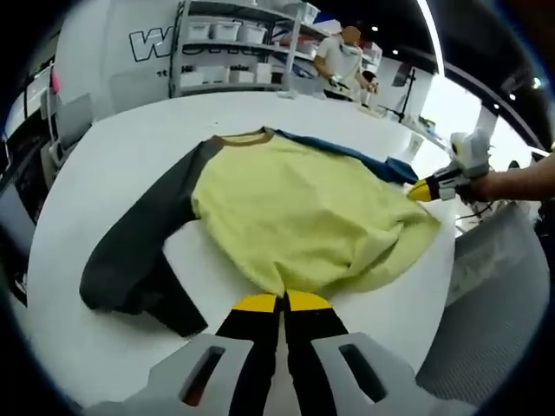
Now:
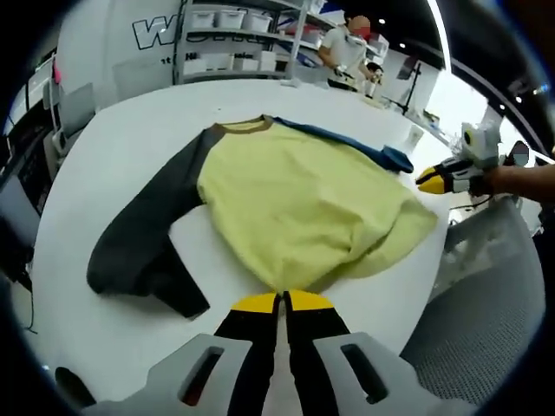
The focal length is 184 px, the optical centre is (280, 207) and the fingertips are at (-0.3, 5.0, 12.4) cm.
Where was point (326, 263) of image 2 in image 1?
[327, 277]
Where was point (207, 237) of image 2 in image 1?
[202, 253]
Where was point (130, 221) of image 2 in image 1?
[122, 236]
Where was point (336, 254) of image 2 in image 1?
[335, 269]
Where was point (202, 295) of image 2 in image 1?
[199, 313]
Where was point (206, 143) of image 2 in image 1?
[203, 156]
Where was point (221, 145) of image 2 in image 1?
[219, 158]
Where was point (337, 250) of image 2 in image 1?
[337, 266]
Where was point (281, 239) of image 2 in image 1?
[280, 253]
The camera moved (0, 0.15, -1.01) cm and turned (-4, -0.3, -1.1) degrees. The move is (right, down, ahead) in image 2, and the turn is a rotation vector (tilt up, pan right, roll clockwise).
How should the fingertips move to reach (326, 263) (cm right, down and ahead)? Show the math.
Match in image 1: (327, 277)
Lens distortion: small
Without the rotation = (327, 277) rotated by (4, 0.3, 1.1) degrees = (326, 264)
Disparity in y = 264 - 263 = 1 px, too small to triangulate
Depth: about 15.9 cm
Right of the camera: about 4.2 cm
Down from the camera: about 5.1 cm
From the fingertips = (right, down, depth) - fingertips = (4.2, 5.1, 15.9) - (-0.3, 5.0, 12.4) = (4.5, 0.1, 3.5) cm
Between the fingers? no
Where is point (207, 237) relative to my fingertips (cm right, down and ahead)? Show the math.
Match in image 1: (202, 253)
Lens distortion: small
Without the rotation = (202, 253) rotated by (4, 0.3, 1.1) degrees = (204, 238)
Disparity in x = 204 - 207 = -3 px, too small to triangulate
Depth: about 17.2 cm
Right of the camera: about -7.3 cm
Down from the camera: about 3.1 cm
From the fingertips = (right, down, depth) - fingertips = (-7.3, 3.1, 17.2) - (-0.3, 5.0, 12.4) = (-7.0, -1.9, 4.8) cm
Between the fingers? no
